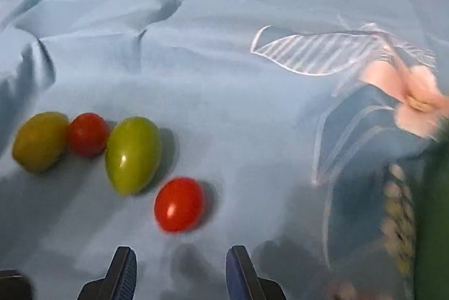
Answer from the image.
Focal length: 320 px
Printed on a clear overhead transparency and flipped over, which side of the green fruit at column 135, row 144 would the yellow-green fruit at column 38, row 147 show up on, left or right? Answer in JSON. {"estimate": "right"}
Numbering the items starting from the image's left edge, which gets number 1, the small red tomato at column 180, row 202 or the yellow-green fruit at column 38, row 147? Answer in JSON. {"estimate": "the yellow-green fruit"}
In a left-to-right scan of the image, is the green fruit at column 135, row 144 met before or after the midpoint? Answer in JSON. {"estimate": "before"}
If this photo were flipped upside down, would the yellow-green fruit at column 38, row 147 appear above the small red tomato at column 180, row 202? Answer in JSON. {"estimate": "no"}
